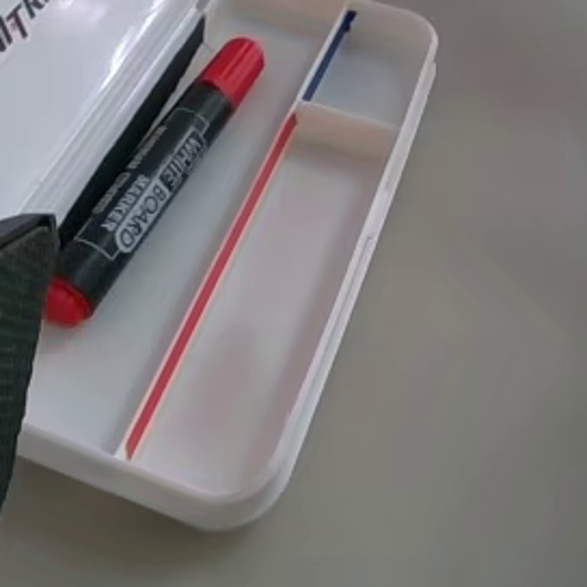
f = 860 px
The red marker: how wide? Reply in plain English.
Somewhere near 1.8 centimeters.
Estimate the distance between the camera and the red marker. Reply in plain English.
Looks like 28.1 centimeters.
